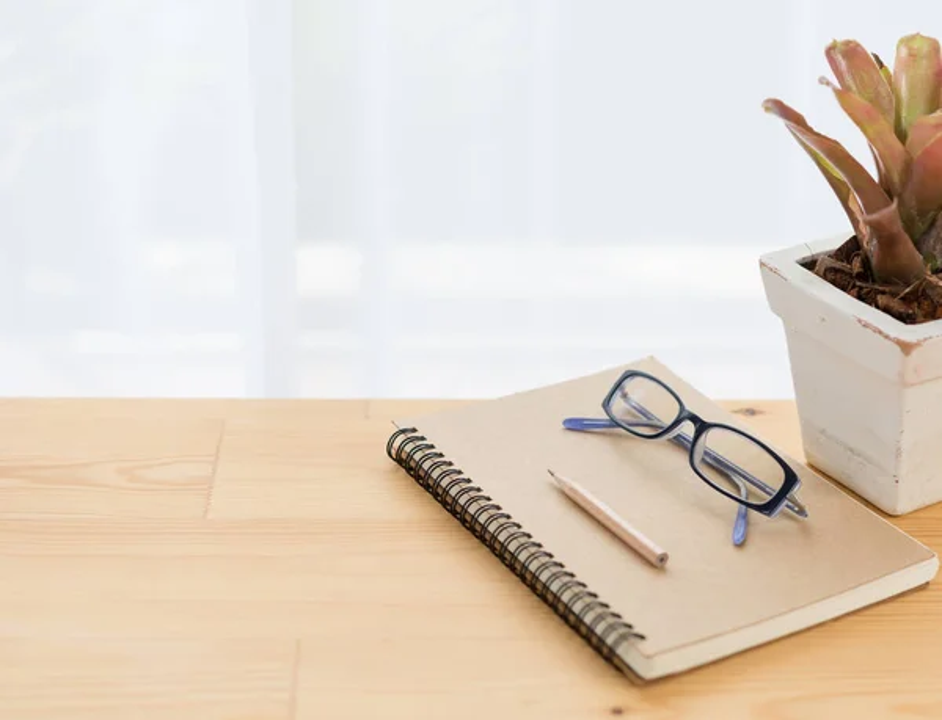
Does the spiral notebook at pixel 669,513 surpass 8 centimetres in width? (Y/N)
Y.
Hey, how wide's the metal spiral binding, in centimeters? Leave out the unit.
1.6
what is distance between the eyeglass temple arm at pixel 685,444 and the spiral notebook at pixel 669,513
In centimeters, please. Leave out the unit.
6.4
